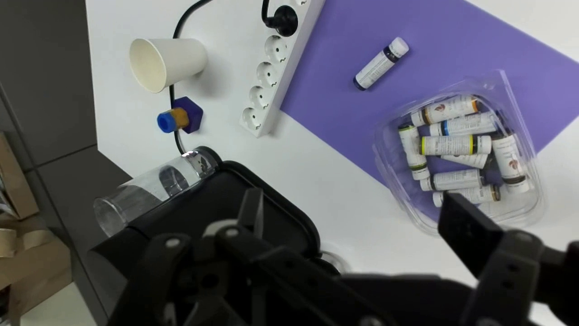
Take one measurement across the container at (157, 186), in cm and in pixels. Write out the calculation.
Actual span ≈ 24.2 cm
Edges: (97, 221), (211, 152)
Span in pixels = sqrt((211 - 97)^2 + (221 - 152)^2) = 133 px
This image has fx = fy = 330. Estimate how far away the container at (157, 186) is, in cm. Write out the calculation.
Distance = focal length * actual span / span in pixels = 330 * 24.2 / 133 = 60.0 cm
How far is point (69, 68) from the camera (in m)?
1.310
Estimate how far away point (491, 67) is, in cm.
38.5
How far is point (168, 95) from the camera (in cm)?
71.1
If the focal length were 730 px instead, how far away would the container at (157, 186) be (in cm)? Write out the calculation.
Distance = focal length * actual span / span in pixels = 730 * 24.2 / 133 = 132.8 cm
